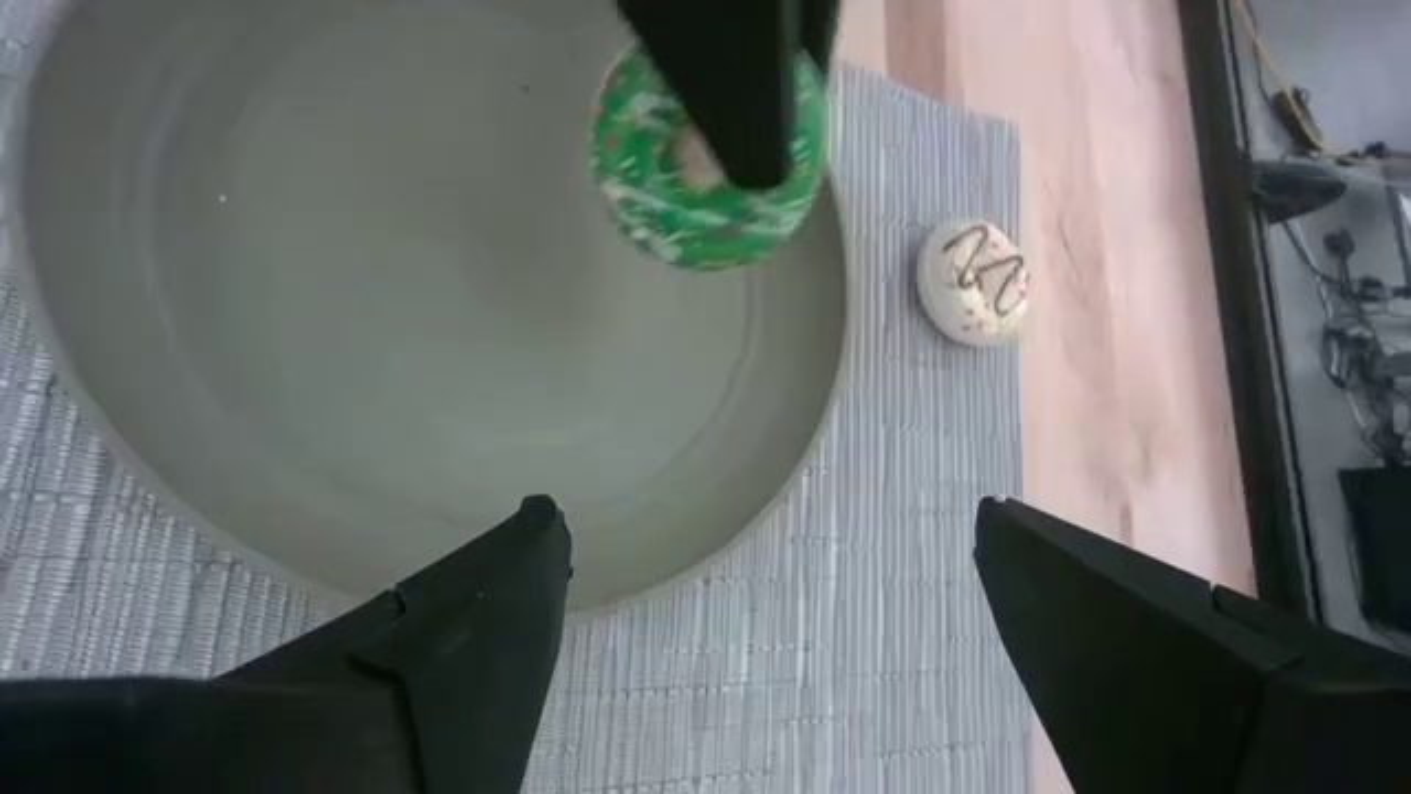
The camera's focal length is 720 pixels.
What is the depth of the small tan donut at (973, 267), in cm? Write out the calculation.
Actual size ≈ 4.5 cm
Edges: (973, 221), (973, 342)
Size in the image = 342 − 221 = 121 px
Depth = focal length × actual size / size in the image = 720 × 4.5 / 121 = 26.8 cm
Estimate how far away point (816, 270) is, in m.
0.223
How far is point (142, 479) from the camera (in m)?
0.131
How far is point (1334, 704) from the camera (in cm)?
5.3
